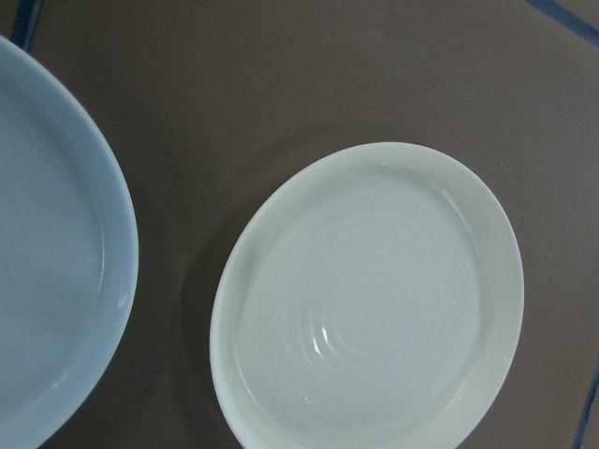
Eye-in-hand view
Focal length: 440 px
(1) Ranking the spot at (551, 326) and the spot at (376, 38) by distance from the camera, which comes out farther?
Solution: The spot at (551, 326), by depth.
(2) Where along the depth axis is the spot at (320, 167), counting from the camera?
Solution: It's roughly 212 mm from the lens.
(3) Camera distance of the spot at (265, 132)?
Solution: About 212 mm.
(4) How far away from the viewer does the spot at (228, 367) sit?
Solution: The spot at (228, 367) sits about 210 mm away.
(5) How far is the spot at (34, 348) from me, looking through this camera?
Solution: Somewhere near 175 mm.
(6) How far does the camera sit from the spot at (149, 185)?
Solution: 195 mm.
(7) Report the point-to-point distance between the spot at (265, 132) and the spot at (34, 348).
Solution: That's roughly 135 mm.
